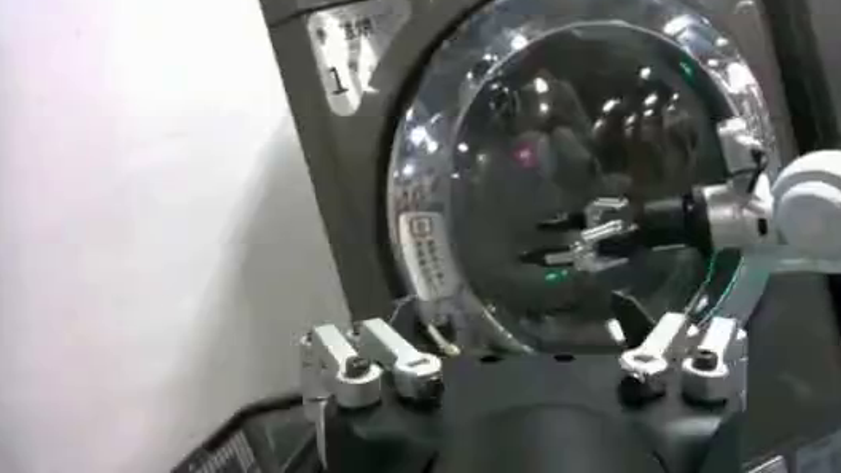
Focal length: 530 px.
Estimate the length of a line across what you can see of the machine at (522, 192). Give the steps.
Physical span ≈ 70.7 cm
Edges: (329, 236), (790, 131)
Apparent span = √((790 − 329)² + (236 − 131)²) = 473 px
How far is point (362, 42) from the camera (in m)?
0.656
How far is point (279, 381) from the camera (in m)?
1.523
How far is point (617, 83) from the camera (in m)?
0.729
